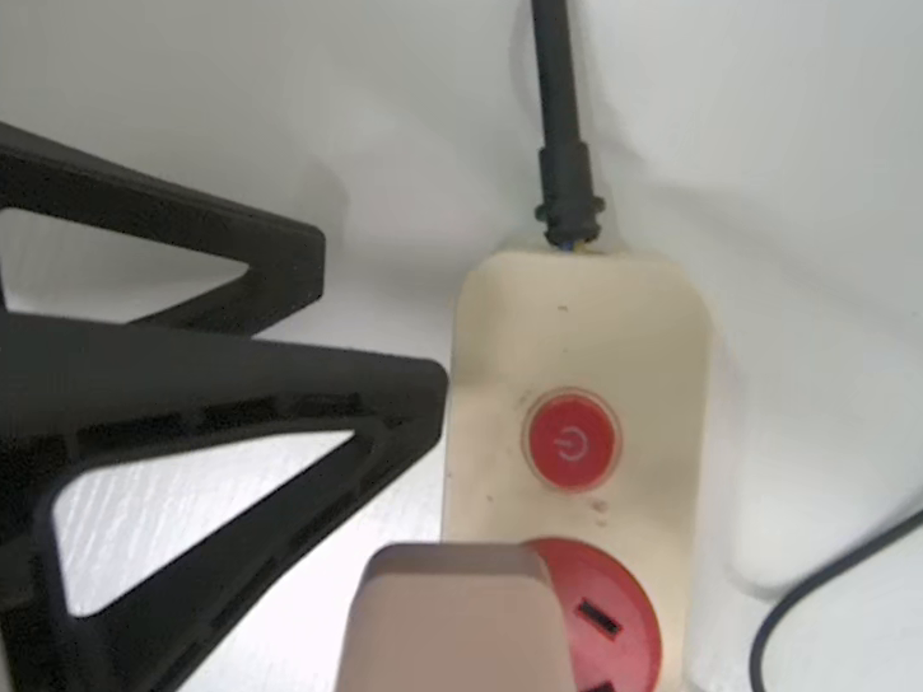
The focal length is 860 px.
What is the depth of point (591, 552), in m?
0.158
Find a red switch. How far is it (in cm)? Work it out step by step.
Position in the image: (573, 442)
Endpoints: (536, 404), (608, 475)
Span in pixels = √((608 − 536)² + (475 − 404)²) = 101 px
Physical span ≈ 1.8 cm
Distance from the camera = focal length × physical span / span in pixels = 860 × 1.8 / 101 = 15.3 cm
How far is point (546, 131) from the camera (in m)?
0.171
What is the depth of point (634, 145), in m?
0.181
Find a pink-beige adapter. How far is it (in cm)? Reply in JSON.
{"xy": [444, 657], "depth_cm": 8.4}
